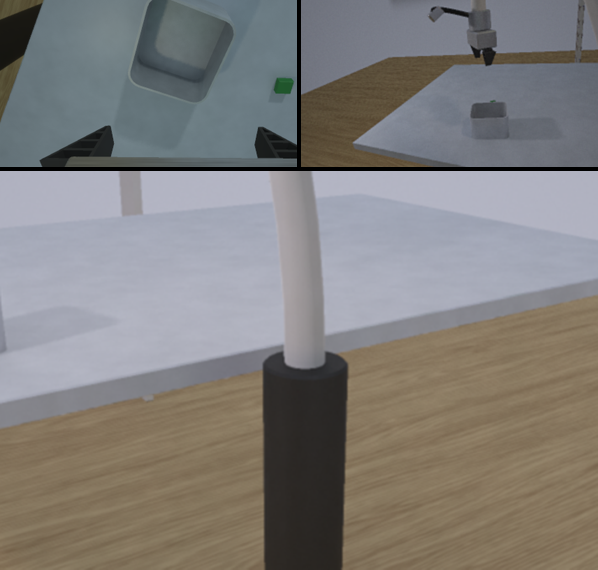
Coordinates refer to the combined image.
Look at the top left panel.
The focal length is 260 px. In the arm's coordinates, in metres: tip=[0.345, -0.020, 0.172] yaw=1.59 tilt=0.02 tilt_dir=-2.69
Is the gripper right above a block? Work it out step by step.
Block: pixel (283, 85)
Going straight down, the gripper lands at: (186, 37)
Offset right in the picture ≈ 0.157 m
Offset up in the picture ≈ -0.073 m
Picture right, in the arm's axes = (cos(yaw), sin(yaw)) = (cos(1.59), sin(1.59)) = (-0.019, 1.000)
Picture up, in the arm's axes = (-sin(yaw), cos(yaw)) = (-1.000, -0.019)
Move = offset right × picture right + offset up × picture up = 0.157 × (-0.019, 1.000) + (-0.073) × (-1.000, -0.019) = (0.070, 0.158) m
New position = tip + move = (0.345, -0.020) + (0.070, 0.158) = (0.415, 0.138) m
Length of the move = √(0.070² + 0.158²) = 0.173 m
Lined up (within 0.02 m)? 0.173 ≥ 0.02, so no
